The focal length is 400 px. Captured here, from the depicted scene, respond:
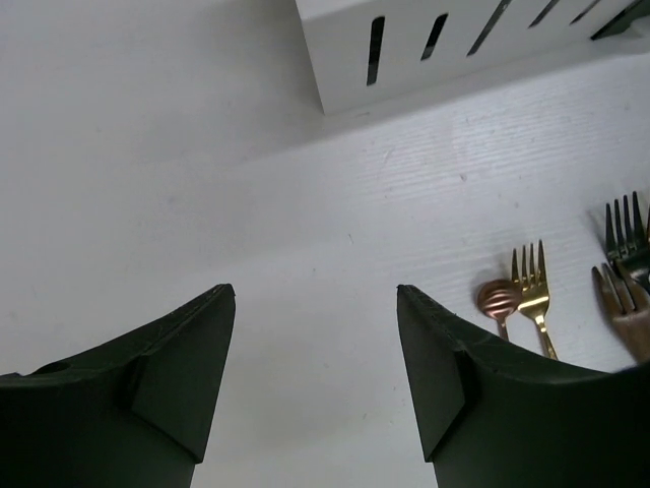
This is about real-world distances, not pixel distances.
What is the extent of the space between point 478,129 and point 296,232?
146 millimetres

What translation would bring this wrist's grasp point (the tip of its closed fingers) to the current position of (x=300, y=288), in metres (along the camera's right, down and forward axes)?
(-0.014, 0.011, 0.135)

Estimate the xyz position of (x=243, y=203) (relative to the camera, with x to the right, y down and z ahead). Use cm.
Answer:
(-6.1, -3.3, 28.7)

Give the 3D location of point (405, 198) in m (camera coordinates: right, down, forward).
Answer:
(0.054, -0.036, 0.278)

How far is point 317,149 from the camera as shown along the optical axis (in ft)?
0.92

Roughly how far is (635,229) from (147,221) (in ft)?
1.11

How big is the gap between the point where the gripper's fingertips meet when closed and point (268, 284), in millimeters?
142

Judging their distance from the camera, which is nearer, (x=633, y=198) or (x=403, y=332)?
(x=403, y=332)

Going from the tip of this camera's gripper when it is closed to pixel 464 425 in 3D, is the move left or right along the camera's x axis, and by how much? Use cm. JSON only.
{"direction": "right", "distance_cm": 3.2}

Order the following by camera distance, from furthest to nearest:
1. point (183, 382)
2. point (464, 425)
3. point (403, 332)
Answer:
point (403, 332) → point (183, 382) → point (464, 425)

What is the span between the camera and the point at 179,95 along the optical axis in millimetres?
288

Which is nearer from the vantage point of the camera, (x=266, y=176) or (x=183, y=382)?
(x=183, y=382)

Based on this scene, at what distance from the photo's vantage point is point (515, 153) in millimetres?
271

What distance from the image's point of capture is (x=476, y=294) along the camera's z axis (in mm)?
276

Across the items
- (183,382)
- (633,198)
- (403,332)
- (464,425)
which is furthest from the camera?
(633,198)

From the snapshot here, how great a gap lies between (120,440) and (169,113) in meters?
0.27

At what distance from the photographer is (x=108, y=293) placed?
11.65 inches

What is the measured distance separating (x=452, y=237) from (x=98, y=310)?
0.874 ft

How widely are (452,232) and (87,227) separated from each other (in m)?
0.27

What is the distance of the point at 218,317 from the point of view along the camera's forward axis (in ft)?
0.43

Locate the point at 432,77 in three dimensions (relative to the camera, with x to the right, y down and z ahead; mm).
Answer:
(67, -111, 256)

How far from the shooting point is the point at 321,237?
28.3cm

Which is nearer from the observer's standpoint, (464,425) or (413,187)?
(464,425)

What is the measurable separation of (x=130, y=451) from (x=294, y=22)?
0.944ft

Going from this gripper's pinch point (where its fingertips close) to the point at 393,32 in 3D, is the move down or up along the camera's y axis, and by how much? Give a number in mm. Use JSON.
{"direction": "up", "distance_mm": 117}

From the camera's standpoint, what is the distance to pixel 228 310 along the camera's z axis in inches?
5.61

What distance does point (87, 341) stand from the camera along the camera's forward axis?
11.74 inches
